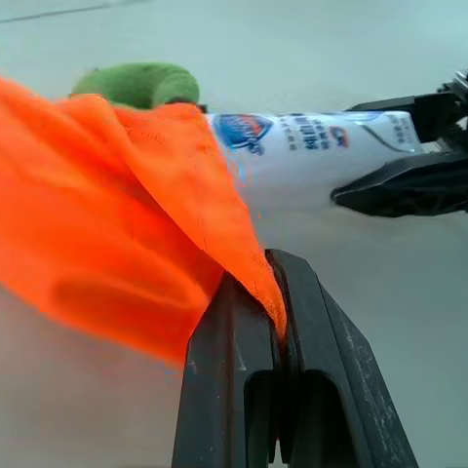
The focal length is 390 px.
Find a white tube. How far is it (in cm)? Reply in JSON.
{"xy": [289, 160], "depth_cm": 14.3}
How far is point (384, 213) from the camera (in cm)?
15.8
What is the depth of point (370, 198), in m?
0.153
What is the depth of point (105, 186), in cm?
10.9
